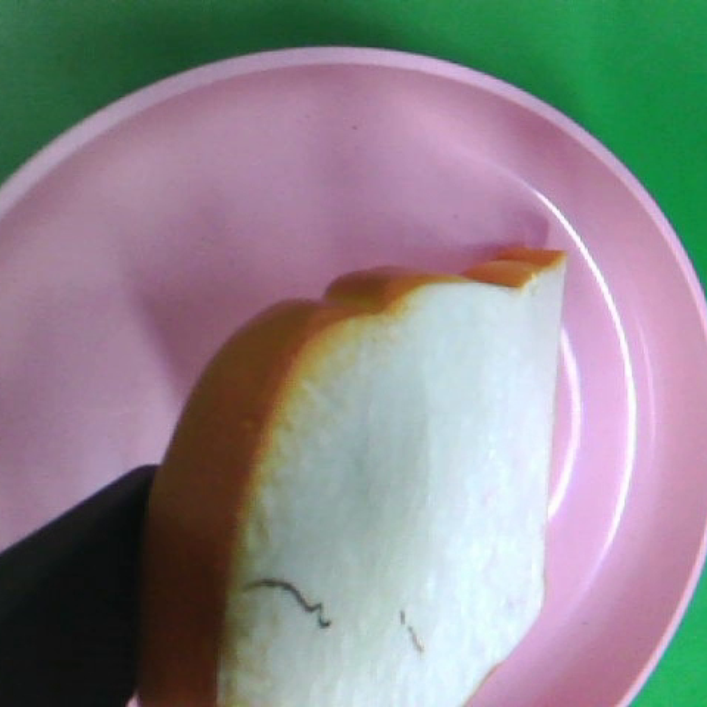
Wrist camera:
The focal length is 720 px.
1. so is the crust left of the tool tip or what
Yes
2. What translation, sideways and vertical only, points the jaws at the plate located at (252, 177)?
Left: 4.8 cm; up: 4.3 cm
3. How much more forward travel do the fingers need to be level with the plate?
7.4 cm
